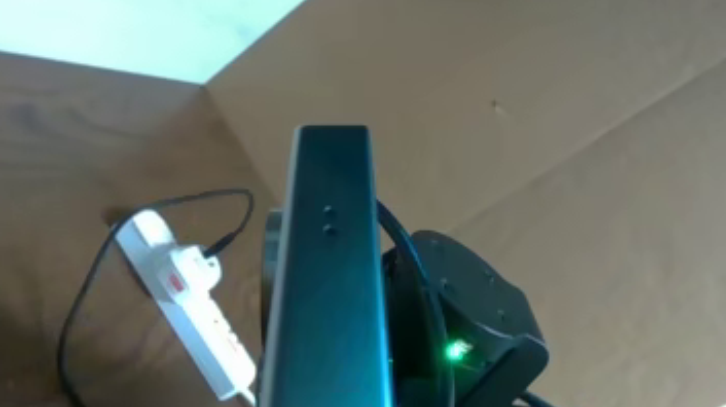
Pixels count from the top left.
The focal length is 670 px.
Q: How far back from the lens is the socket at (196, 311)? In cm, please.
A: Estimated at 65.7cm.
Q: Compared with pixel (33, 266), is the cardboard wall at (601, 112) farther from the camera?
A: Yes.
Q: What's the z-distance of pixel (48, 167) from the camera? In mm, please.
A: 627mm, roughly.
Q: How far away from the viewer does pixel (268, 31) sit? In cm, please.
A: About 107.9cm.
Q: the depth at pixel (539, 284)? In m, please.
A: Somewhere near 1.000m.
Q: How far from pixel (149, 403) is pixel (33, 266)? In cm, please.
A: Just about 15.0cm.
